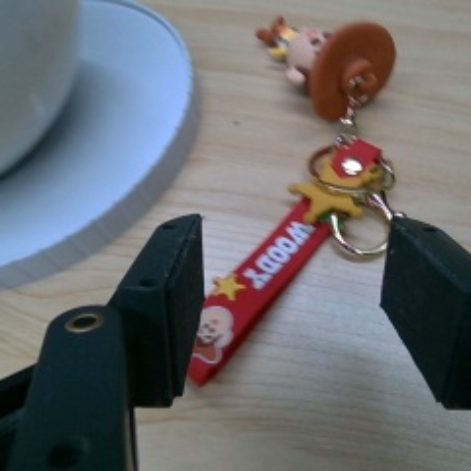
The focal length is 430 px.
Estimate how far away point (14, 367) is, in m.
0.143
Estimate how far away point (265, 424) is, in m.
0.127
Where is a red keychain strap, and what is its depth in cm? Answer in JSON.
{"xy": [244, 293], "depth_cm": 13.8}
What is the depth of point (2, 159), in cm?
14.3
